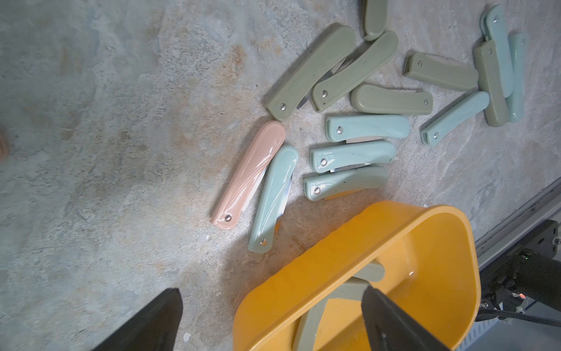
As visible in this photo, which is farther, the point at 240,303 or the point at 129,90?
the point at 240,303

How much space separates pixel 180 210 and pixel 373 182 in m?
0.189

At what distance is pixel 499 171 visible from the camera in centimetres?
27.8

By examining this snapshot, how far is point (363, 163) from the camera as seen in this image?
196mm

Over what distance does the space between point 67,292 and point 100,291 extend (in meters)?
0.021

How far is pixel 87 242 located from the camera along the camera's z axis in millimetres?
147

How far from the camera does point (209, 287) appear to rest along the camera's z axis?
18.1 centimetres

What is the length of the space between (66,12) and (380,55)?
234 mm

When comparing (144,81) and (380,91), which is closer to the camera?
(144,81)

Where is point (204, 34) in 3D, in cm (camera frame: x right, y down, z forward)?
(-5.0, -10.2, 14.3)

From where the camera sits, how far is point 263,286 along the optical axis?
0.185 m

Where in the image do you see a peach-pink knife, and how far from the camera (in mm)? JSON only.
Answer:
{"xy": [249, 176], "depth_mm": 162}

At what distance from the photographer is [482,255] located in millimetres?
297

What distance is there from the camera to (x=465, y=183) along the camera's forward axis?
0.858ft

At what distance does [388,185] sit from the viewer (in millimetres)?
222

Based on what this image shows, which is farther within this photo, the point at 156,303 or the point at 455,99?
the point at 455,99

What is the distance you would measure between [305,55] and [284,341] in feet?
0.871

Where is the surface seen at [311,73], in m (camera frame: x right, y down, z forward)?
(0.033, -0.087, 0.166)
